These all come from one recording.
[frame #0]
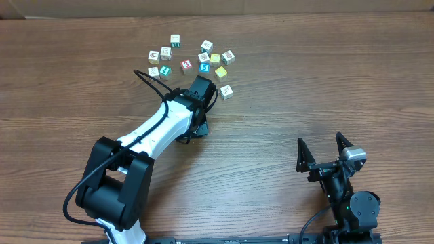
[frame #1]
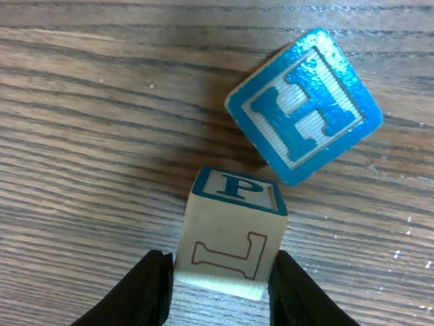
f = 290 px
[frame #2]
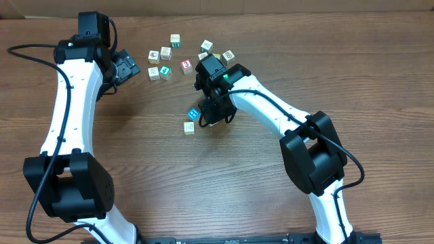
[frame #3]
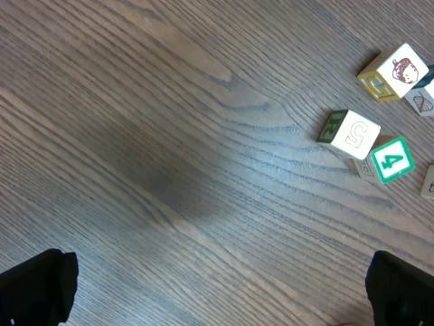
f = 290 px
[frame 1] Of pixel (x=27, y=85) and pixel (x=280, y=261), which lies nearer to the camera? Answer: pixel (x=280, y=261)
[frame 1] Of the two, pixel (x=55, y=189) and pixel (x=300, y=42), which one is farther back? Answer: pixel (x=55, y=189)
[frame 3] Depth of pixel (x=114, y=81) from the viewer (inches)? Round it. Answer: approximately 9 inches
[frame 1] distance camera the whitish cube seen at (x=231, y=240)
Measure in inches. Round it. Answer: approximately 3 inches
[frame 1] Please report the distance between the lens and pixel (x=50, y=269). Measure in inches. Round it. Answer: approximately 5 inches
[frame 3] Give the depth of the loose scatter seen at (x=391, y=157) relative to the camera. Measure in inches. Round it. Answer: approximately 9 inches
